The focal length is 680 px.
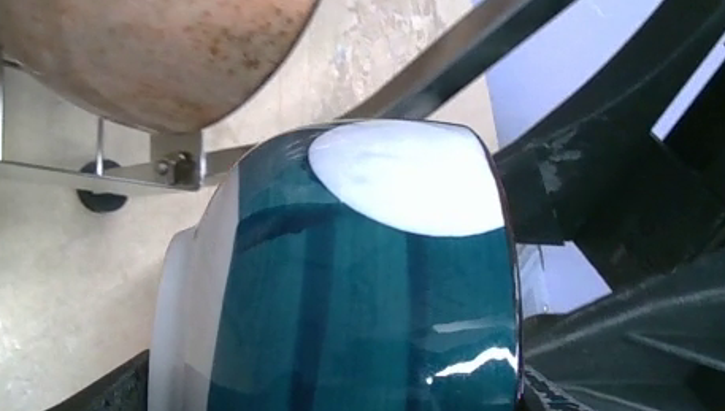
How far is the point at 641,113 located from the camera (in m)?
0.214

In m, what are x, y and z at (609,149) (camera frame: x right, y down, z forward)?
(0.080, -0.018, 0.221)

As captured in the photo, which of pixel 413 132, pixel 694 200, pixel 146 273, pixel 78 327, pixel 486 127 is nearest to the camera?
pixel 413 132

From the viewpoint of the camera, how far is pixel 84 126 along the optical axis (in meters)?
0.300

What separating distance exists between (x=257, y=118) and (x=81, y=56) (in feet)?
0.710

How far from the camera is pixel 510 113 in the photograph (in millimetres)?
716

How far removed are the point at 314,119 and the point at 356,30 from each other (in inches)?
3.41

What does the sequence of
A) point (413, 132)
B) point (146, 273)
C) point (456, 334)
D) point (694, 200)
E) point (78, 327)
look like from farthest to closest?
point (146, 273) → point (78, 327) → point (694, 200) → point (413, 132) → point (456, 334)

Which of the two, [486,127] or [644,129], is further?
[486,127]

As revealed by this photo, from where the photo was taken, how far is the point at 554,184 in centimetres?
22.5

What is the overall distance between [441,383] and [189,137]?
0.176m

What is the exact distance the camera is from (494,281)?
0.363ft

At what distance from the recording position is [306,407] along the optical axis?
0.346 feet

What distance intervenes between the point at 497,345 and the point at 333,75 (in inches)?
14.75

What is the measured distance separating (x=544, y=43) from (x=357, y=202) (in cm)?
60.8

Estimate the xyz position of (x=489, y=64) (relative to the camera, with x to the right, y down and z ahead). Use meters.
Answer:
(0.038, -0.042, 0.206)

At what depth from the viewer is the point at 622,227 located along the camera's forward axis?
0.749ft

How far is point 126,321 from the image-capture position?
31.1cm

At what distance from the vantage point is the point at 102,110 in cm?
20.2

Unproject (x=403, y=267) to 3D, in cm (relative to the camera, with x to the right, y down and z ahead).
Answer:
(0.7, 1.0, 11.1)

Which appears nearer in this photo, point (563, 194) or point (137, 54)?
point (137, 54)

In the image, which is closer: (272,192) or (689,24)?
(272,192)

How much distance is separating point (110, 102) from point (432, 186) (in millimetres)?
115
